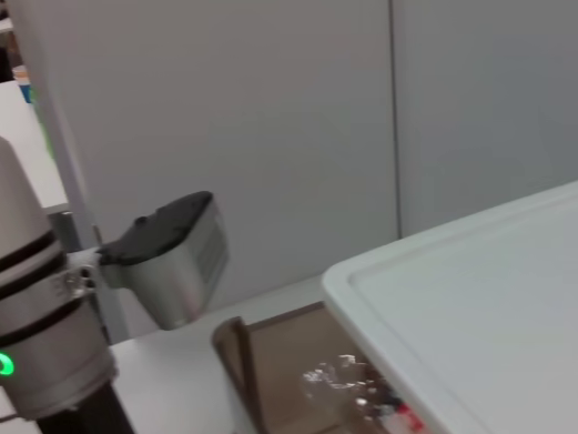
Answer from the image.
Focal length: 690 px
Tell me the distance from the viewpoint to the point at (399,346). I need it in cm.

36.7

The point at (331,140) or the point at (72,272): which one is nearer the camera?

point at (72,272)

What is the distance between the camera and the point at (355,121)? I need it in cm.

99.3

